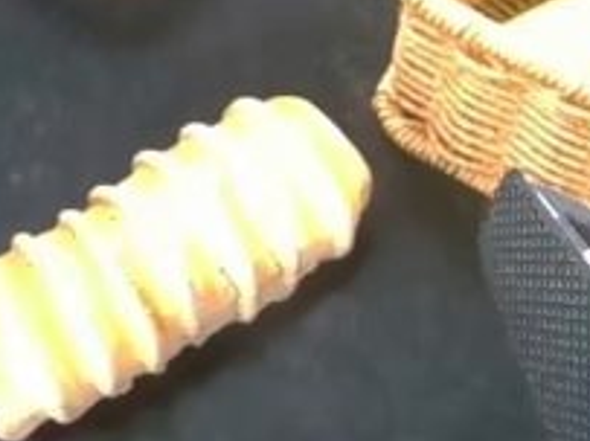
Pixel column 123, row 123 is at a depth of 34.7 centimeters.
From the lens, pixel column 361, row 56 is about 36.7 centimeters away.
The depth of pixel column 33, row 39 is 36.8 centimeters.
